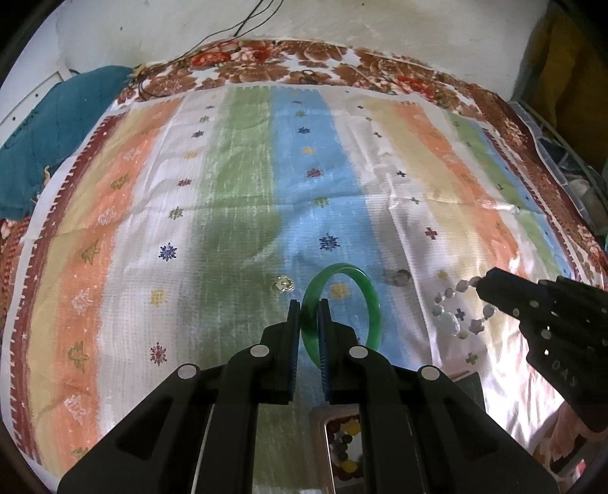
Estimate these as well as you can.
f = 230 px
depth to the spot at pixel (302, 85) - 49.4 centimeters
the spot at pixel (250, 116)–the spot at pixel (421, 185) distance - 33.0 centimeters
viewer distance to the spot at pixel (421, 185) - 33.1 centimeters
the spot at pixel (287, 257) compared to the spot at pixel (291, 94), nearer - the spot at pixel (287, 257)
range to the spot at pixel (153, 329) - 18.4 centimeters
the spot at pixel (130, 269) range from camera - 21.1 centimeters
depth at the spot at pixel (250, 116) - 38.2 centimeters
